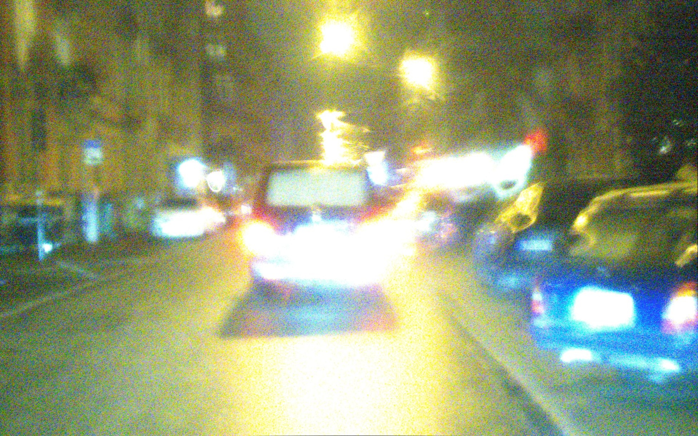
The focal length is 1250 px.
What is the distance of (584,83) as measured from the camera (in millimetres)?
61018

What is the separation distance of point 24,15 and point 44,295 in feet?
53.7

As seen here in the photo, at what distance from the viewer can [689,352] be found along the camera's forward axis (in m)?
8.09

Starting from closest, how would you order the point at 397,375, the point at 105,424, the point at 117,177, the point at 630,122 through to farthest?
1. the point at 105,424
2. the point at 397,375
3. the point at 630,122
4. the point at 117,177

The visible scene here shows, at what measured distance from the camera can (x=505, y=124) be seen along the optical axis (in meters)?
58.8

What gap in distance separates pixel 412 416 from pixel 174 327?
590 centimetres

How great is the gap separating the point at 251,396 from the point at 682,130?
23.7 metres

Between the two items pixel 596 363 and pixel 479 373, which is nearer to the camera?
pixel 596 363

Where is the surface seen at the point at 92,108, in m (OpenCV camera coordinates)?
(-7.40, -3.06, 36.26)

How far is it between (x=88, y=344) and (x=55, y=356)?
92 centimetres

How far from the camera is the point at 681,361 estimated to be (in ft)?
26.8

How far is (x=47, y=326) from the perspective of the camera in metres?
14.0

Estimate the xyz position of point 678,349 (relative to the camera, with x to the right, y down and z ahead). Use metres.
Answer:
(2.19, 0.89, 8.22)

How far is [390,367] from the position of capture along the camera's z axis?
10.7 meters

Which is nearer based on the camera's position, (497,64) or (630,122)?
(630,122)

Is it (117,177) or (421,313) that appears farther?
(117,177)

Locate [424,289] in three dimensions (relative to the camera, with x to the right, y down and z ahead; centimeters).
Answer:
(119, 116, 1913)

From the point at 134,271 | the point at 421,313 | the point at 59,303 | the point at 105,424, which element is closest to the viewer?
the point at 105,424

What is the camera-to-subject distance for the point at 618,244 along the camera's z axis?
8.67 metres

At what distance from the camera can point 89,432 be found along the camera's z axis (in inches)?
308

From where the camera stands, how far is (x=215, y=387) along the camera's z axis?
967 cm

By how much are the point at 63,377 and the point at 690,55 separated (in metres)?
24.5

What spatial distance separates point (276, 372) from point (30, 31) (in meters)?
24.4
